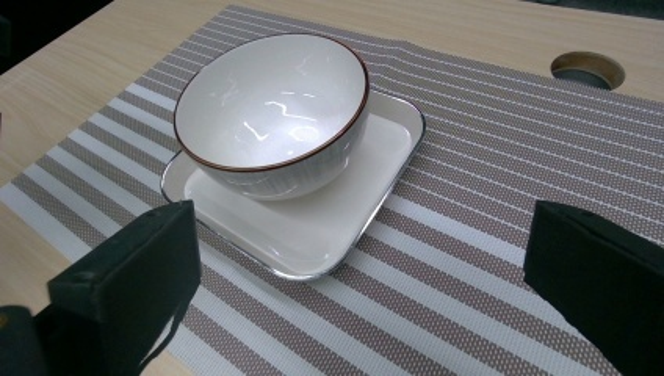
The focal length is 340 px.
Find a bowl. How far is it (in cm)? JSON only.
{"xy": [279, 82], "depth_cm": 23.7}
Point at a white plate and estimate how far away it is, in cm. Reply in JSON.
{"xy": [298, 234], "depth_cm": 21.9}
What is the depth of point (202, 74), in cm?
21.9
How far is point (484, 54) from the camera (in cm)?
29.3
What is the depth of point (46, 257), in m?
0.24
